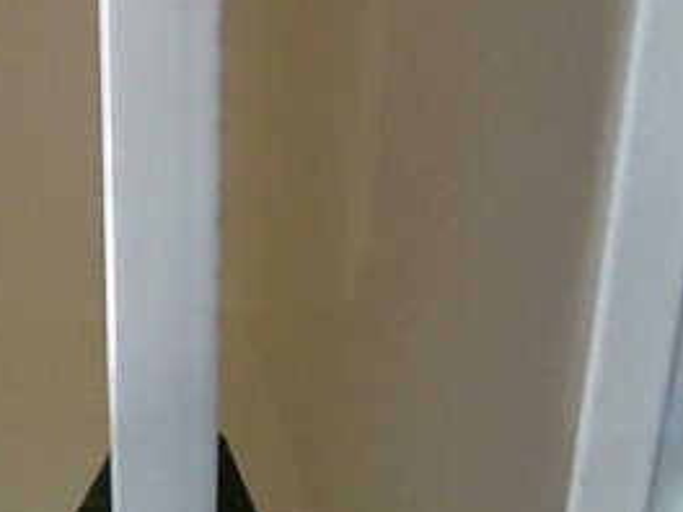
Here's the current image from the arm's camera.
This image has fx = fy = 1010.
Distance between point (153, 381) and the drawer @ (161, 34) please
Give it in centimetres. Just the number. 3.8
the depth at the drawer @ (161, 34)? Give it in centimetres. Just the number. 9.7
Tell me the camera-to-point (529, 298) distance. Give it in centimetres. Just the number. 17.6
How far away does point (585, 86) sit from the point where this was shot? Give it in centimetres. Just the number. 14.9
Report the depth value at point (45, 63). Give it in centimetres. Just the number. 38.7
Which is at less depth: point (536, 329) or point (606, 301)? point (606, 301)
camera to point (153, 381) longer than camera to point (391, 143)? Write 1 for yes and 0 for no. 0
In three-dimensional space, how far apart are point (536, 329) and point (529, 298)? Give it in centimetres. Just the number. 0.6
